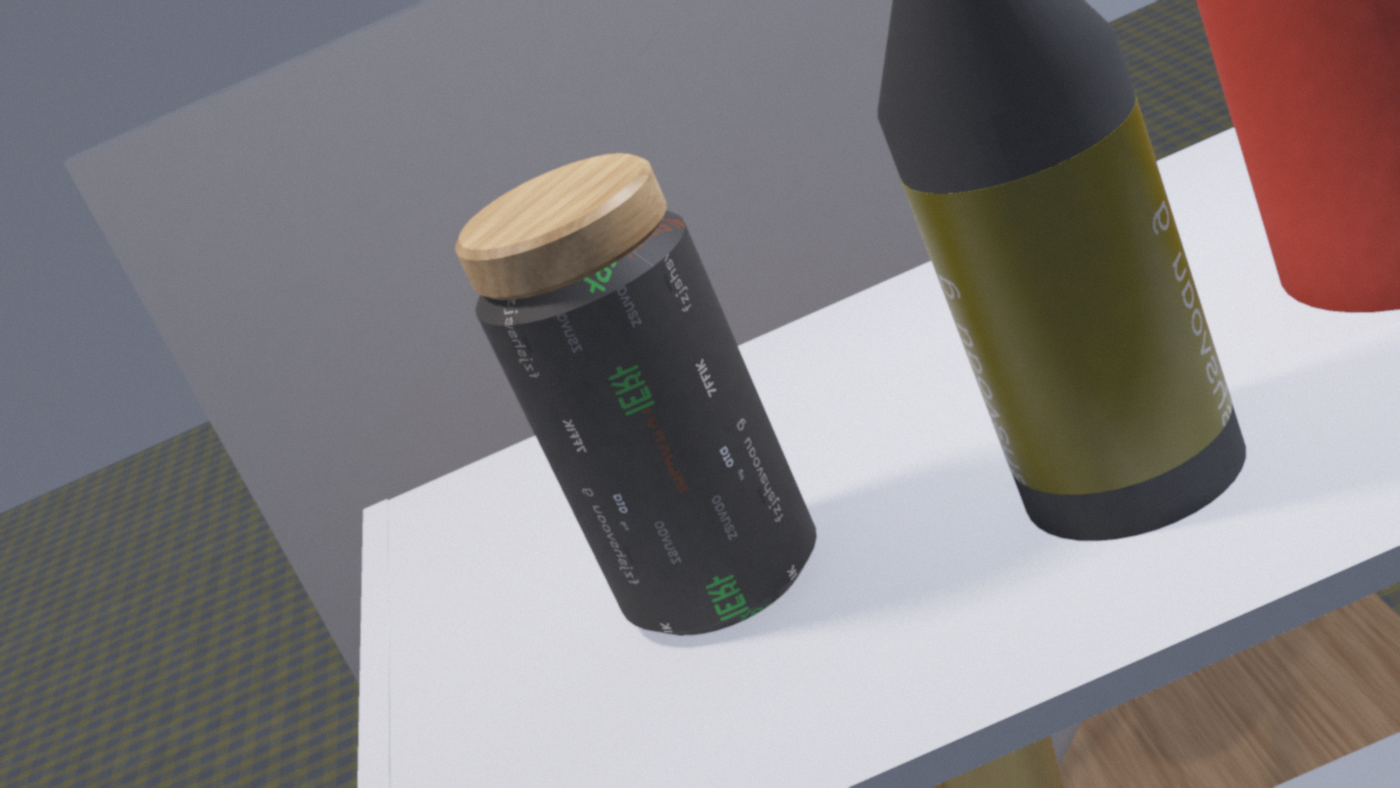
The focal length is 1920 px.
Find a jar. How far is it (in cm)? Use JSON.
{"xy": [638, 395], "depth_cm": 49.9}
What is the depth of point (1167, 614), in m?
0.461
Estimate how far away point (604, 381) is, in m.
0.497
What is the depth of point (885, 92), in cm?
47.2
